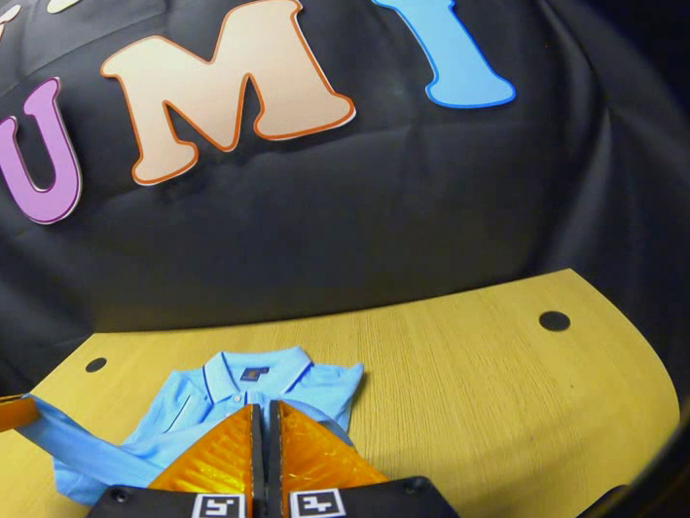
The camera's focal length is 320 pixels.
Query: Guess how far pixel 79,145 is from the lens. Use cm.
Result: 33.9
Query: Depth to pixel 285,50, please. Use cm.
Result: 34.6
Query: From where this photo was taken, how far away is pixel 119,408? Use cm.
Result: 33.0
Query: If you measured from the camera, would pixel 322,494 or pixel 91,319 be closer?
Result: pixel 322,494
